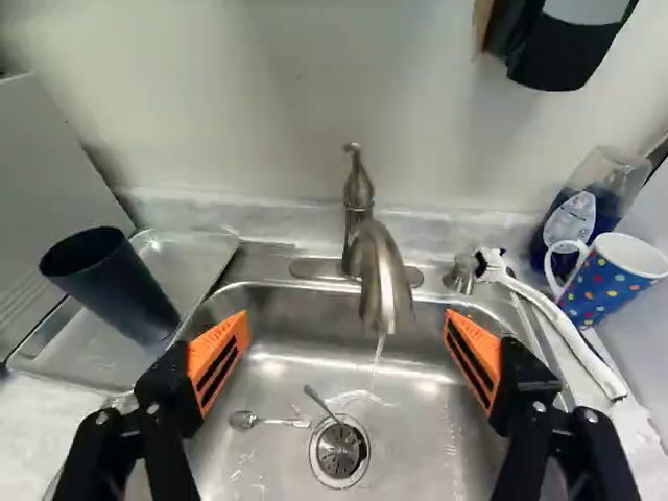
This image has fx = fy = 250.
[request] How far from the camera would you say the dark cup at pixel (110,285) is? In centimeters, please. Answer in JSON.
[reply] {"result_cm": 29.0}
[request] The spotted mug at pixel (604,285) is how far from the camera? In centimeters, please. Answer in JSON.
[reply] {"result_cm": 33.3}
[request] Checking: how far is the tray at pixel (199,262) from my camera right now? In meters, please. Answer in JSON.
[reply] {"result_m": 0.510}
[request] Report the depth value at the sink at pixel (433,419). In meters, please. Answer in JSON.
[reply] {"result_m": 0.481}
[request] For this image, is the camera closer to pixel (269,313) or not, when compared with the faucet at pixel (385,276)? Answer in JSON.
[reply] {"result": false}
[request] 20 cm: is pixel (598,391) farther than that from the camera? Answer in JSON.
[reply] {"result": true}
